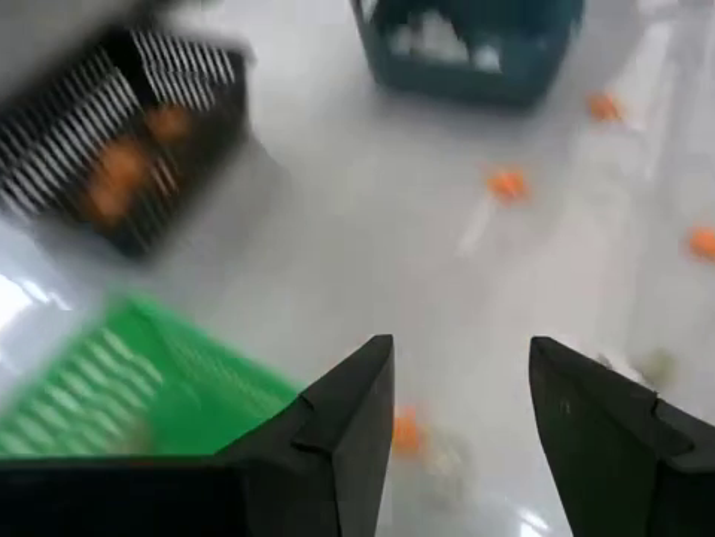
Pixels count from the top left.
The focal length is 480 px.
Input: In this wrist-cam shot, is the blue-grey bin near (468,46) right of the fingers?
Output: Yes.
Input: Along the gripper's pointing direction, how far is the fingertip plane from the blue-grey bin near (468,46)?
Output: 13 inches along the approach axis.
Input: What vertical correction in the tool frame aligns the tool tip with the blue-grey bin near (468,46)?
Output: You'd move 4 inches up.
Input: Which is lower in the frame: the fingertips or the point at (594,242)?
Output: In the frame, the fingertips appear lower than the point at (594,242).
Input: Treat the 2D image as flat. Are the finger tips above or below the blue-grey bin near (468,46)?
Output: In the 2D image, the finger tips are below the blue-grey bin near (468,46).
